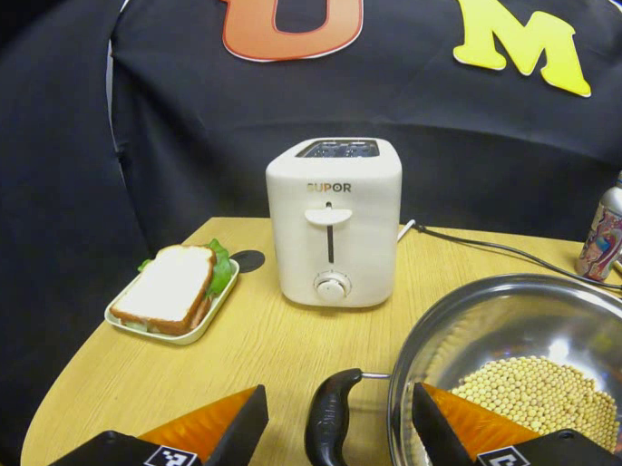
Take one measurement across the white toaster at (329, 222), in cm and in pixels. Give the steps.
Actual span ≈ 10.7 cm
Edges: (271, 222), (398, 222)
Span in the image = 398 - 271 = 127 px
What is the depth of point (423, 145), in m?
0.480
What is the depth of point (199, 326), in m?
0.232
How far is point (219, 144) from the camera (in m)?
0.462
